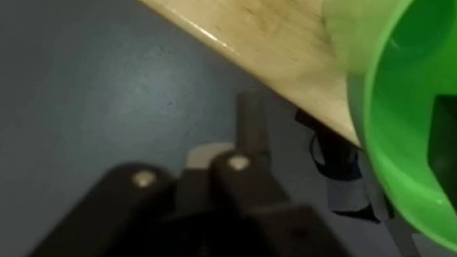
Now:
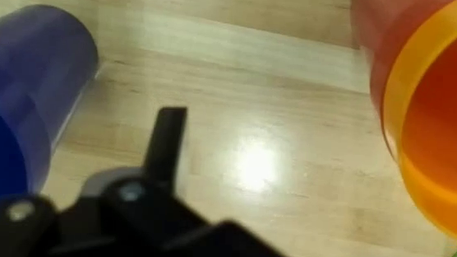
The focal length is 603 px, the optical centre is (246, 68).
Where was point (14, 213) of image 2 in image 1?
on the gripper
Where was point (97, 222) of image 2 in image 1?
on the gripper
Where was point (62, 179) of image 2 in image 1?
out of view
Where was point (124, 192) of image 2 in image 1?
on the gripper
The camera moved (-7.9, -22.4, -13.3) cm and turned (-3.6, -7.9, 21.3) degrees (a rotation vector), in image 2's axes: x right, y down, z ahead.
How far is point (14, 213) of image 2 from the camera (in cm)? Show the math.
Match in image 1: it moves with the camera, so can't triangulate
Estimated depth: about 10.5 cm
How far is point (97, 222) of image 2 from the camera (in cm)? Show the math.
Match in image 1: it moves with the camera, so can't triangulate
Estimated depth: about 11.2 cm
